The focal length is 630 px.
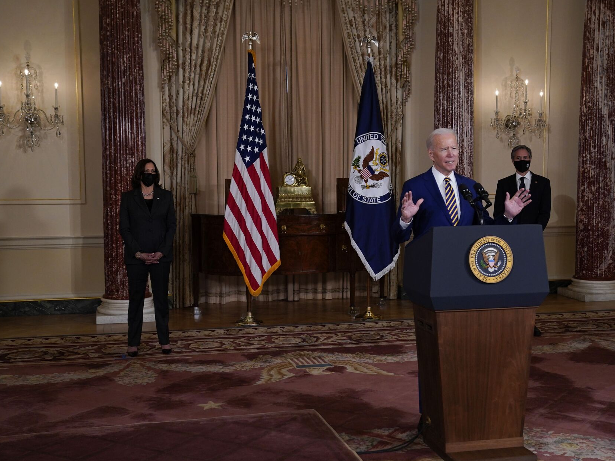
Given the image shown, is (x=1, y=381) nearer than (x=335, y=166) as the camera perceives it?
Yes

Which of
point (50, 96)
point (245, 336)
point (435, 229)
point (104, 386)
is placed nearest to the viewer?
point (435, 229)

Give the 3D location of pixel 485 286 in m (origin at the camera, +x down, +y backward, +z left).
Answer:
(0.26, -2.85, -0.81)

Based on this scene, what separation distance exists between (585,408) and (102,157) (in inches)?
210

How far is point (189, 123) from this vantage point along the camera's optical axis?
7743 mm

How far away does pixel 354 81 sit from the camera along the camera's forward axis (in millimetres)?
8205

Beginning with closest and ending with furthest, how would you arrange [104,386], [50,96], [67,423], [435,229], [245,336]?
[435,229] → [67,423] → [104,386] → [245,336] → [50,96]

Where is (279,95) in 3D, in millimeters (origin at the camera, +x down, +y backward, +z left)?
(-1752, -8176, 363)

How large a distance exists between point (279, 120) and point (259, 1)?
1525mm

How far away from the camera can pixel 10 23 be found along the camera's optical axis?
7290 mm

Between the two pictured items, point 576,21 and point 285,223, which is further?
point 576,21

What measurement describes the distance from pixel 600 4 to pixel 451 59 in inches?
84.3

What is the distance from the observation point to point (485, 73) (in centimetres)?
847

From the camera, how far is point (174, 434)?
130 inches

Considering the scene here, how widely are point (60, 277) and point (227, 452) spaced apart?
5.23 meters

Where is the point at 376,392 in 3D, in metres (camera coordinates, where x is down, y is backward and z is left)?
(1.12, -4.31, -0.47)

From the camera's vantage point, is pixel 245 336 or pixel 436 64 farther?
pixel 436 64

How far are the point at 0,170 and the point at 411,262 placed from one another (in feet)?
19.3

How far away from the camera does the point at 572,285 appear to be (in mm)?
8386

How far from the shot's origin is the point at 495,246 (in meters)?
2.84

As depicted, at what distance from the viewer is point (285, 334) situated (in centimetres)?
620

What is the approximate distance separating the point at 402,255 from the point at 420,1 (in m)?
3.42

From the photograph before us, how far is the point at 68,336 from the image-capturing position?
20.4 feet
